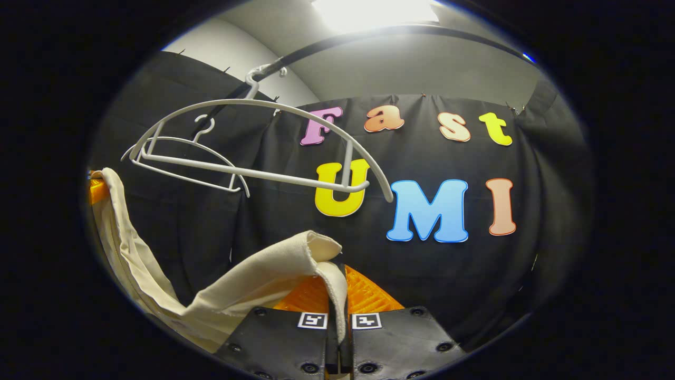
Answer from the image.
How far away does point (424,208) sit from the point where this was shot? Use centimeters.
60.9 cm
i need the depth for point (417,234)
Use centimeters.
58.5 cm
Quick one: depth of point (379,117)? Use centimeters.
84.1 cm
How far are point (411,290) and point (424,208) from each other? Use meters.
0.373 m
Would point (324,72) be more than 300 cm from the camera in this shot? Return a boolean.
False
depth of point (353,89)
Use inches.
77.3 in
